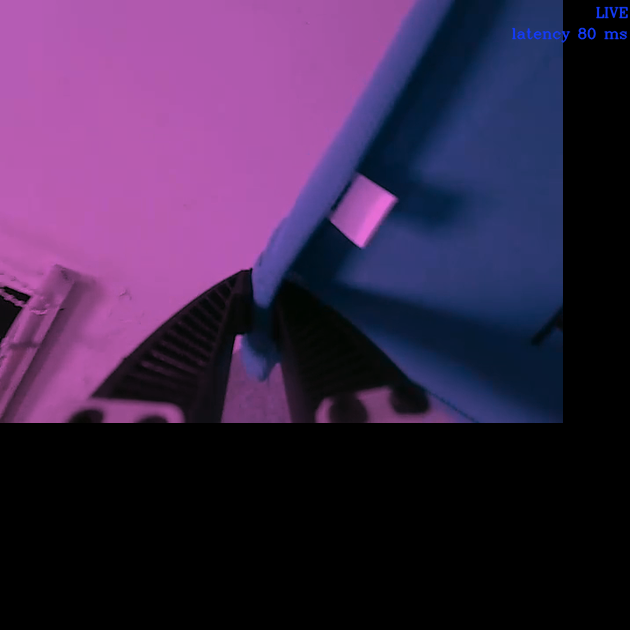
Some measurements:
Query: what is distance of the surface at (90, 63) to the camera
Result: around 378 mm
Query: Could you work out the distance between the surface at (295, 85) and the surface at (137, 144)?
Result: around 173 mm
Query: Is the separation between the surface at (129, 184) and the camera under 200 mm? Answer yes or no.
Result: no
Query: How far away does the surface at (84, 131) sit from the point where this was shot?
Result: around 406 mm
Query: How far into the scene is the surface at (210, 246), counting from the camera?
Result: around 478 mm
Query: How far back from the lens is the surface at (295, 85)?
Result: around 396 mm
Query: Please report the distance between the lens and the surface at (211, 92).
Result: around 396 mm
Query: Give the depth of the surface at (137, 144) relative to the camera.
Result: around 414 mm
